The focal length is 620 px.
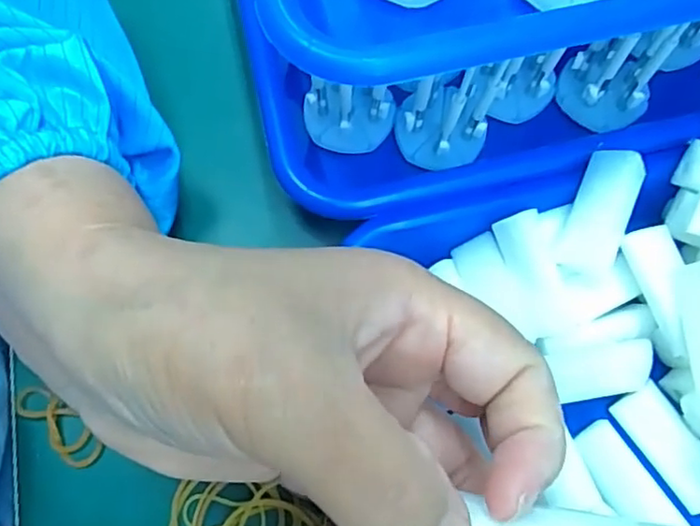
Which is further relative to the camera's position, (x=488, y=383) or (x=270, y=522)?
(x=270, y=522)

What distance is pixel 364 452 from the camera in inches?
4.77

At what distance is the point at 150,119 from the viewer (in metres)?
0.228

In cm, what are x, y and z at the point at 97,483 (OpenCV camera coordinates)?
(-9.4, 8.2, 23.2)

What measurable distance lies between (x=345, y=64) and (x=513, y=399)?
98 mm

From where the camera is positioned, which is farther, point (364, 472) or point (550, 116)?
point (550, 116)

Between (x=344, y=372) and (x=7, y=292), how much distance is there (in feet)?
0.327

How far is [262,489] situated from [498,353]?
11.5 cm

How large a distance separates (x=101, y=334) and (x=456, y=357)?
8.4 cm

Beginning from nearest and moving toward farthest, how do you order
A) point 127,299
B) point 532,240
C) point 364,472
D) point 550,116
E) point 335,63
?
point 364,472 → point 127,299 → point 335,63 → point 532,240 → point 550,116

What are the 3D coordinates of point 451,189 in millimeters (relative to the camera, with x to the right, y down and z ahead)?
(39, -28, 241)

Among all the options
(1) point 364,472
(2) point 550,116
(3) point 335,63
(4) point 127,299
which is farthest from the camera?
(2) point 550,116

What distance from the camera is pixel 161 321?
0.135m

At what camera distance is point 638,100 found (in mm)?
257

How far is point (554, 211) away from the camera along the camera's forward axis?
0.782 ft

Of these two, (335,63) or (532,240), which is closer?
(335,63)

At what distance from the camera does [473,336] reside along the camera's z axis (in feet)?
0.509

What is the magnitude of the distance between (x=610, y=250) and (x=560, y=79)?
86mm

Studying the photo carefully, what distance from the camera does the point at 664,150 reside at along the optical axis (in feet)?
0.797

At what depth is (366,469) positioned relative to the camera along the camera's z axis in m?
0.120

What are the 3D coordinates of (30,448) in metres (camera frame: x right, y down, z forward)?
(-0.120, 0.070, 0.235)

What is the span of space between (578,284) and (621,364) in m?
0.032

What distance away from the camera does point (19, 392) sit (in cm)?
23.9
